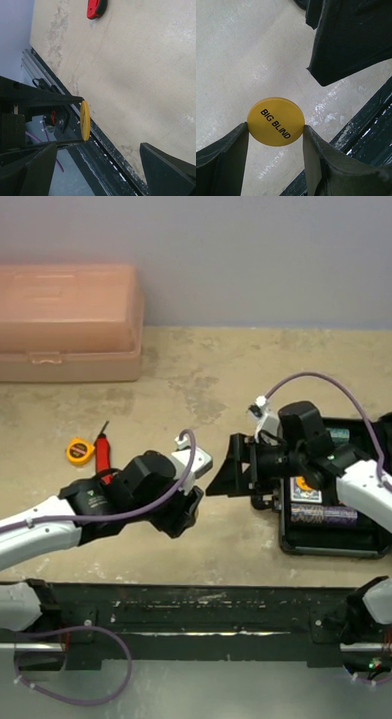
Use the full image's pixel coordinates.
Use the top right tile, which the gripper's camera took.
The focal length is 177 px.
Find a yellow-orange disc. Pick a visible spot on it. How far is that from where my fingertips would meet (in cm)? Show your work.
Where the fingertips would meet: at (276, 128), depth ≈ 14.8 cm
Yellow-orange disc: at (275, 121), depth ≈ 14.4 cm
Ahead = object depth − fingertip depth = 14.4 − 14.8 = -0.4 cm
Right of the fingertips ≈ 0.0 cm
Down from the fingertips ≈ -0.6 cm
Straight-line distance = √(ahead² + right² + down²) = √((-0.4)² + 0.0² + (-0.6)²) = 0.7 cm
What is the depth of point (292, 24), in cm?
26.1
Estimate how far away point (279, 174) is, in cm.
27.3
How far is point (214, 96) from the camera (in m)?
0.25
